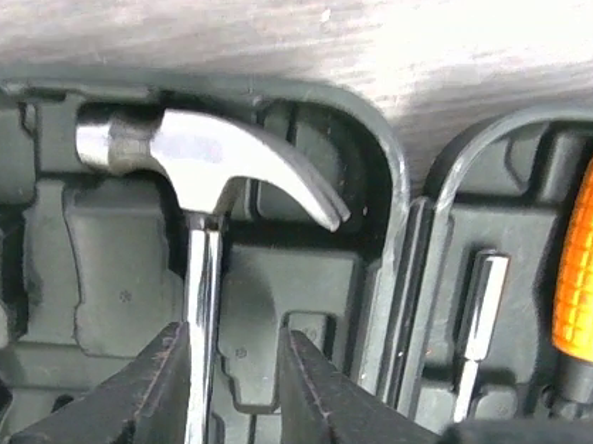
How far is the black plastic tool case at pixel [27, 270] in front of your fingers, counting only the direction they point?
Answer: 29 mm.
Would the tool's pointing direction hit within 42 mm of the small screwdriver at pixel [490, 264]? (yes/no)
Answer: No.
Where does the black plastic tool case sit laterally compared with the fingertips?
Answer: Left by 64 mm.
